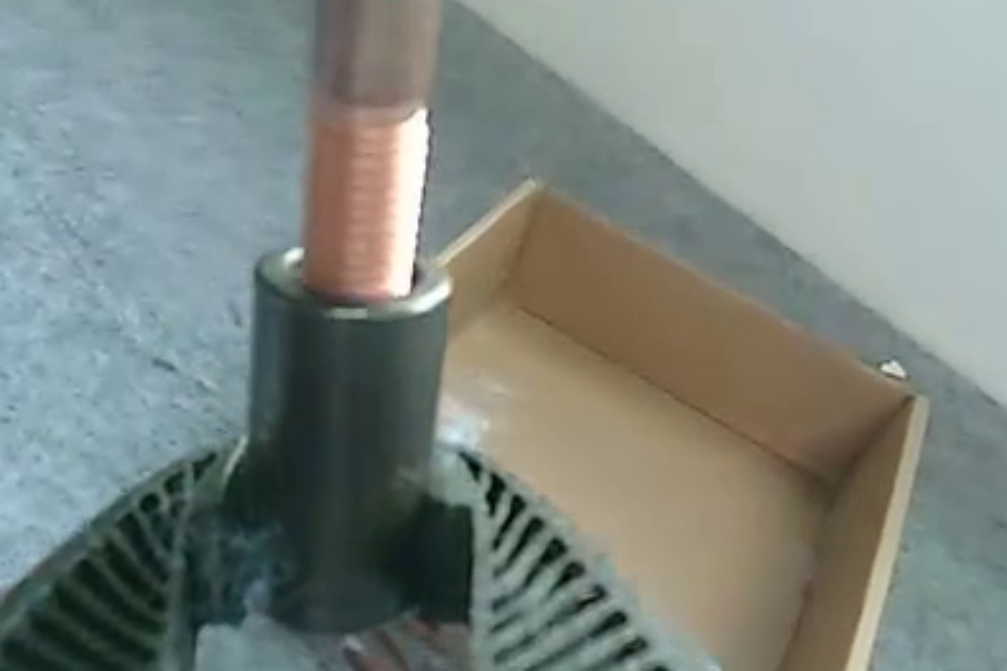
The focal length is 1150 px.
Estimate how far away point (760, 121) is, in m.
0.528
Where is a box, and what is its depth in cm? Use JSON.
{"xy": [842, 478], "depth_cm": 39.4}
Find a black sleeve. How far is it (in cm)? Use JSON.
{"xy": [350, 429], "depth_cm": 10.4}
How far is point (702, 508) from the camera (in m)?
0.374
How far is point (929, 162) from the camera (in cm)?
47.7
